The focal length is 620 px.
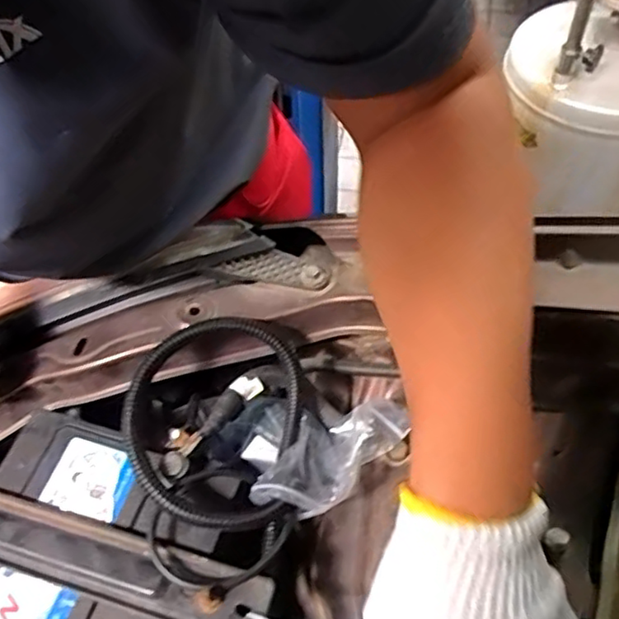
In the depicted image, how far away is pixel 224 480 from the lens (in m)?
0.40

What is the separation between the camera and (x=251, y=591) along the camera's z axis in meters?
0.36

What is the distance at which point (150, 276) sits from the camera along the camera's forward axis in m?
0.48

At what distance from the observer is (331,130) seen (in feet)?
2.86

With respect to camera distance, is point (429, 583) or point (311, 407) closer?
point (429, 583)

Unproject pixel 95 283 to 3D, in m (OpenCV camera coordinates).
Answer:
(-0.168, -0.020, 0.486)

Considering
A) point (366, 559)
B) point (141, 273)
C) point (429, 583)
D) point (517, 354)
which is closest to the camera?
point (429, 583)

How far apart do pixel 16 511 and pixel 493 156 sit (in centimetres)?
35.4

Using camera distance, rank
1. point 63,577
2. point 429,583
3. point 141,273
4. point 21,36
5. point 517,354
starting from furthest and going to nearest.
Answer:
1. point 141,273
2. point 63,577
3. point 517,354
4. point 429,583
5. point 21,36

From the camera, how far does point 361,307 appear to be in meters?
0.44

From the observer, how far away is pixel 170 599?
1.173ft

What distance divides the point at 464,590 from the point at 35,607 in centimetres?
26.1

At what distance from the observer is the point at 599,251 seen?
1.326 ft

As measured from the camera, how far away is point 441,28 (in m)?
0.28

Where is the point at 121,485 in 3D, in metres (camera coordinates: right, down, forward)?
(-0.124, 0.116, 0.403)

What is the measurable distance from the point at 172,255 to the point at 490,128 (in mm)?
268

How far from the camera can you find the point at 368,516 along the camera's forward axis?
437 millimetres

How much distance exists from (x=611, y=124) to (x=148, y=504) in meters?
1.12

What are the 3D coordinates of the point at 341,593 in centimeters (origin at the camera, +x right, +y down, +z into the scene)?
(2.2, 19.6, 42.0)

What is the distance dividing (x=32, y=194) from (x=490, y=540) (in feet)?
0.81

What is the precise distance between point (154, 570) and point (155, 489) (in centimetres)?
4.9

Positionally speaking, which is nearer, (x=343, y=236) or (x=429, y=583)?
(x=429, y=583)

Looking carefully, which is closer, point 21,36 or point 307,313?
point 21,36
